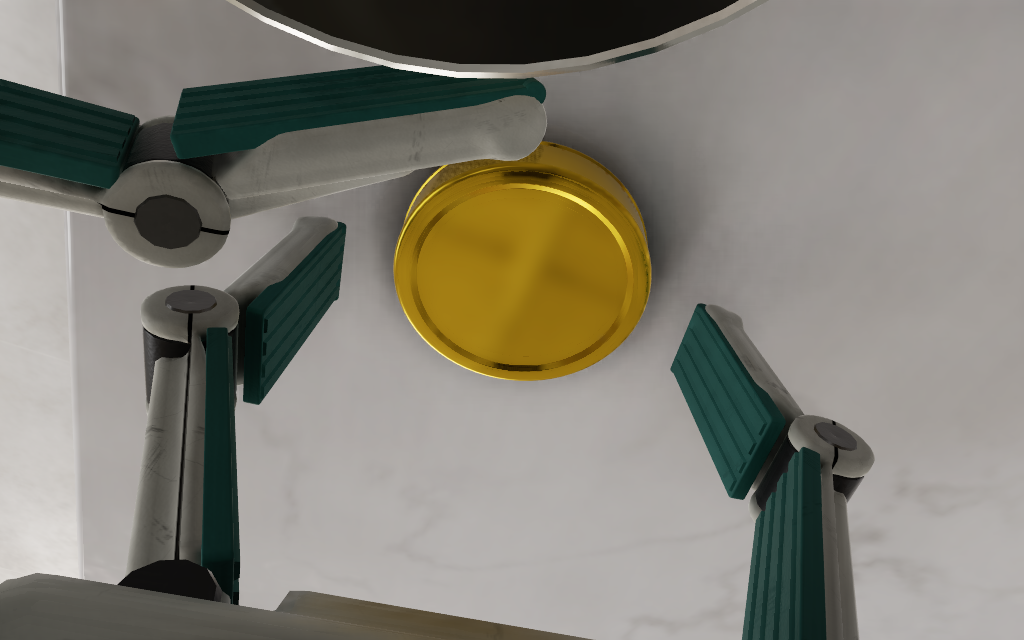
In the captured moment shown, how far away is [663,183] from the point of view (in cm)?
18.4

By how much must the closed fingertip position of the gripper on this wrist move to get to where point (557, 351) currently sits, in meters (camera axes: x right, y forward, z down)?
(0.014, 0.032, 0.011)

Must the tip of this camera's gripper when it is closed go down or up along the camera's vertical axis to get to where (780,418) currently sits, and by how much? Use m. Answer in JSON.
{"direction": "down", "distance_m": 0.022}

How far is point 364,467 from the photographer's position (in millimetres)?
274

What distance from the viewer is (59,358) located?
1.527m

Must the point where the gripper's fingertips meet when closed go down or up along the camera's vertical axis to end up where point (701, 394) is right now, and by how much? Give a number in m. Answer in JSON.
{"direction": "down", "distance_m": 0.021}

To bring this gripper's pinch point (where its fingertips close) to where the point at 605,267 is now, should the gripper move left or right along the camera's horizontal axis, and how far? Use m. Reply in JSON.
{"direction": "right", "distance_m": 0.027}

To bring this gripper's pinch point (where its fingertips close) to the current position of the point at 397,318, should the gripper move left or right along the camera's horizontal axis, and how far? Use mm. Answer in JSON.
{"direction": "left", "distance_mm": 43}

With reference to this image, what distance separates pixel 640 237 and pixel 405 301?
0.250ft

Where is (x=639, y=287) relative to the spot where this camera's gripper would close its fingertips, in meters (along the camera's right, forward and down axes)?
(0.038, 0.014, -0.009)

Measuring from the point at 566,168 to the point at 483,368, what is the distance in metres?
0.077

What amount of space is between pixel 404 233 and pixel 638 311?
0.251ft

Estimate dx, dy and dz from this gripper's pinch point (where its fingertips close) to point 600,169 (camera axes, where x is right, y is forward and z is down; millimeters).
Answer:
(25, 7, -44)

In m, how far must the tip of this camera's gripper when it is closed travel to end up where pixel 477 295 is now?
0.024

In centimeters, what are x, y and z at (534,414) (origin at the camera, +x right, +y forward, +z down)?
(0.9, 24.7, 3.9)

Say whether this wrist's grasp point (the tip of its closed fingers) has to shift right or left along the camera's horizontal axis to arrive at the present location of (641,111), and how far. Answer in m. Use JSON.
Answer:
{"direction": "right", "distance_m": 0.035}

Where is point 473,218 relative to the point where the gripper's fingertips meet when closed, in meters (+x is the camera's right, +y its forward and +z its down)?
(-0.013, 0.004, -0.029)

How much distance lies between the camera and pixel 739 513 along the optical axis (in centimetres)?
27.7

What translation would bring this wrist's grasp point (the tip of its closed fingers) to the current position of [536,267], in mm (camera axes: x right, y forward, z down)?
(6, 12, -15)

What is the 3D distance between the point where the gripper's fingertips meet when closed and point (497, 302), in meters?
0.022
